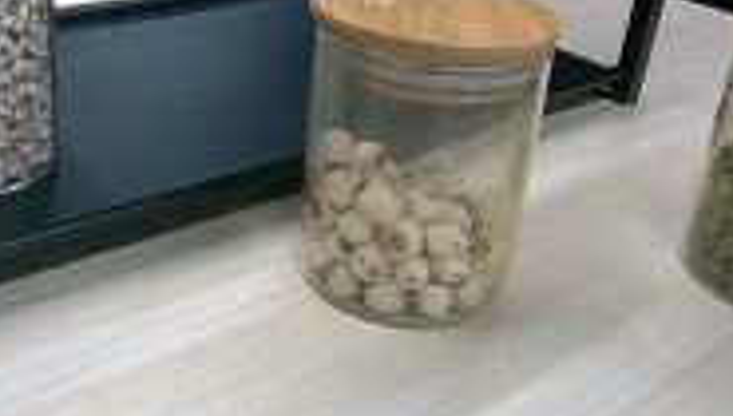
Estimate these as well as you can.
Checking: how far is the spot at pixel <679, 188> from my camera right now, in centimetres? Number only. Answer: 36.1
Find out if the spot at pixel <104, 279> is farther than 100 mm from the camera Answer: Yes.
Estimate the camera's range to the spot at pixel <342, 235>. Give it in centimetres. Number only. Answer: 25.1
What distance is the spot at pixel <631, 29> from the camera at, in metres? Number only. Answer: 0.418
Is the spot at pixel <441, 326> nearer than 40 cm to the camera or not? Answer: Yes.
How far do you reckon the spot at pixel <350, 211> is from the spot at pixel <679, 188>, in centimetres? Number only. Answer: 17.3
